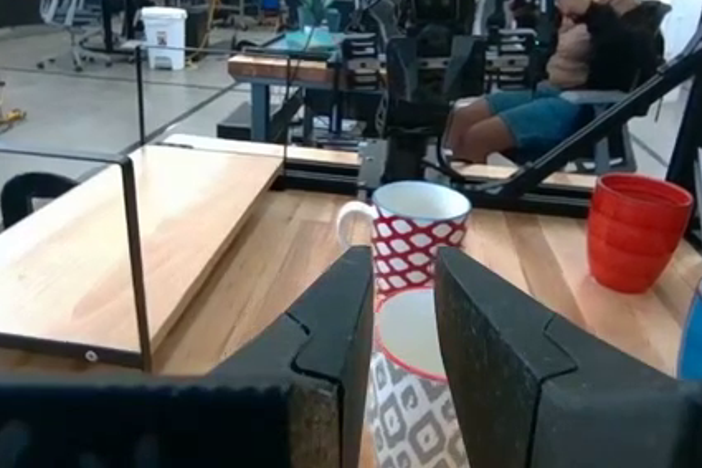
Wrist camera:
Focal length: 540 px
(1) Which way, and how far, should the hand shift sideways to be centered on the red-patterned mug at pixel (420, 232)? Tell me briefly.
Solution: Probably 4 cm right.
(2) how much do i slide the jaws over and up or down so they're lined up on the red-rimmed mug at pixel (413, 422)
Tell me briefly.
Solution: Needs 2 cm right and 16 cm down to point at the red-rimmed mug at pixel (413, 422).
(3) Does the handle at pixel (354, 207) appear on the left or right relative to the tool tip? Tell me briefly.
Solution: Left, that's it.
(4) How much more must the gripper move forward for its fingers to be level with the red-rimmed mug at pixel (413, 422)? Tell me briefly.
Solution: Something like 12 cm.
(5) What is the depth value of the handle at pixel (354, 207)? Tell me briefly.
Solution: Around 47 cm.
